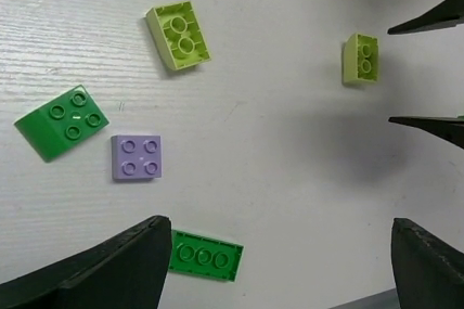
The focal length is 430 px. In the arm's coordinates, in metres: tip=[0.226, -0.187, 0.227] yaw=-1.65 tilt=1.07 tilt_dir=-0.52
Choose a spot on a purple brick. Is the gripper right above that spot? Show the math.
Purple brick: at (137, 155)
Going straight down, the gripper lands at: (114, 207)
Gap right in the image ≈ 0.010 m
Gap up in the image ≈ 0.038 m
Image right, in the arm's axes = (cos(yaw), sin(yaw)) = (cos(-1.65), sin(-1.65)) = (-0.079, -0.997)
Image up, in the arm's axes = (-sin(yaw), cos(yaw)) = (0.997, -0.079)
Move = gap right * image right + gap up * image up = 0.010 * (-0.079, -0.997) + 0.038 * (0.997, -0.079) = (0.037, -0.013) m
Goal = tip + move = (0.226, -0.187) + (0.037, -0.013) = (0.263, -0.200) m
Distance to move = sqrt(0.037^2 + (-0.013)^2) = 0.039 m
Lined up (within 0.02 m)? 0.039 >= 0.02, so no
